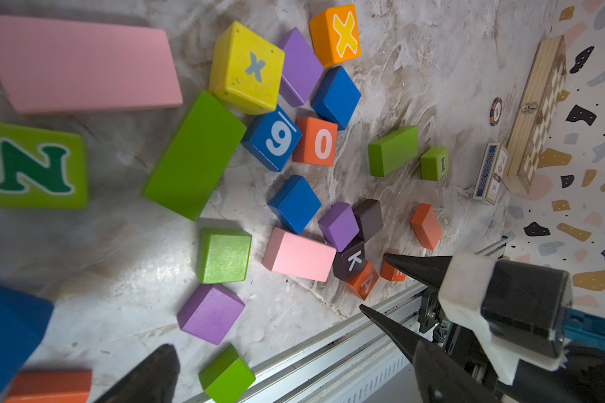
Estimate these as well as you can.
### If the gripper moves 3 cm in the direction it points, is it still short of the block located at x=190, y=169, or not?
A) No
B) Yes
B

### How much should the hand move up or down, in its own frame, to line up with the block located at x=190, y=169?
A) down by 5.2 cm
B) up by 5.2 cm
B

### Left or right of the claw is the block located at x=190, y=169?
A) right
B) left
B

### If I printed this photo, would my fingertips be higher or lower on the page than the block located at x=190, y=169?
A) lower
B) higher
A

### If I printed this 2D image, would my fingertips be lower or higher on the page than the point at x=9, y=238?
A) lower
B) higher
A

